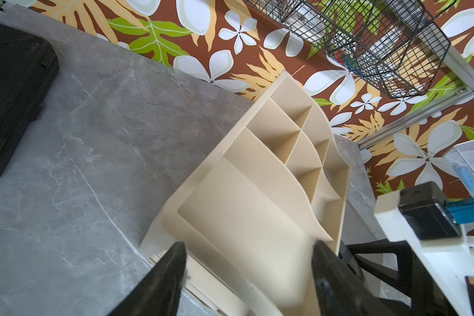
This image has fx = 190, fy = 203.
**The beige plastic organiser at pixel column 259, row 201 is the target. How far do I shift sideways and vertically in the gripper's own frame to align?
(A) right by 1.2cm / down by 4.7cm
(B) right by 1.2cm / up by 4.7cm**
(A) right by 1.2cm / down by 4.7cm

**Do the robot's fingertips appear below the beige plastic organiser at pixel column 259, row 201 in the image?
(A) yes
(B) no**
(A) yes

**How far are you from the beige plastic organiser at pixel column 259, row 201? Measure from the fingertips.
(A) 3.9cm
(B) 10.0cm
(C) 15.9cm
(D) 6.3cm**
(B) 10.0cm

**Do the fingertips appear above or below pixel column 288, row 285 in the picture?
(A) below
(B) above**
(B) above

